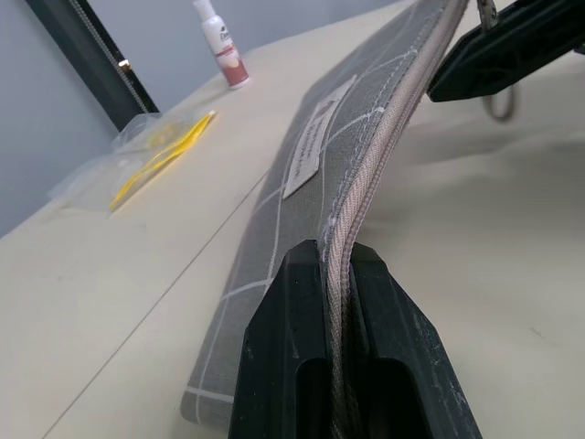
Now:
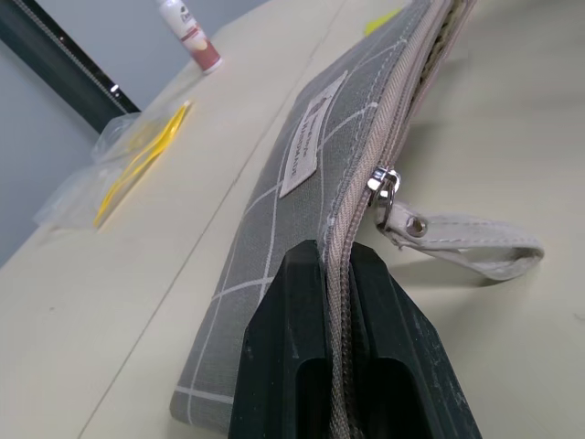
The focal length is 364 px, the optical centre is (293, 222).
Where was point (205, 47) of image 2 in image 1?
[236, 65]
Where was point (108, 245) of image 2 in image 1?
[118, 229]
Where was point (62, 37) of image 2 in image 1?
[104, 33]
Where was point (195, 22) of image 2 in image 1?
[231, 42]
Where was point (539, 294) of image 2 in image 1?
[506, 310]
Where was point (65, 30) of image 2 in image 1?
[107, 28]
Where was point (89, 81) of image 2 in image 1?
[120, 78]
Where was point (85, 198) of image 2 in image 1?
[101, 183]
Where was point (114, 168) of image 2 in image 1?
[133, 160]
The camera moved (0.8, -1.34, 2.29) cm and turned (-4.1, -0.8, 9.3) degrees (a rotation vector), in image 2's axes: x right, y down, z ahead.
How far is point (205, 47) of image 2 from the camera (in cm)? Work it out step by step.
Same point in image 1: (236, 65)
Lens distortion: small
Without the rotation = (236, 65) rotated by (4.1, 0.8, -9.3) degrees = (212, 45)
Disparity in x = 212 − 205 = 7 px, too small to triangulate
Depth ≈ 55.0 cm
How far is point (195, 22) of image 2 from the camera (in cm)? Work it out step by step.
Same point in image 1: (231, 42)
Lens distortion: small
Without the rotation = (231, 42) rotated by (4.1, 0.8, -9.3) degrees = (203, 22)
Disparity in x = 203 − 195 = 8 px, too small to triangulate
Depth ≈ 53.8 cm
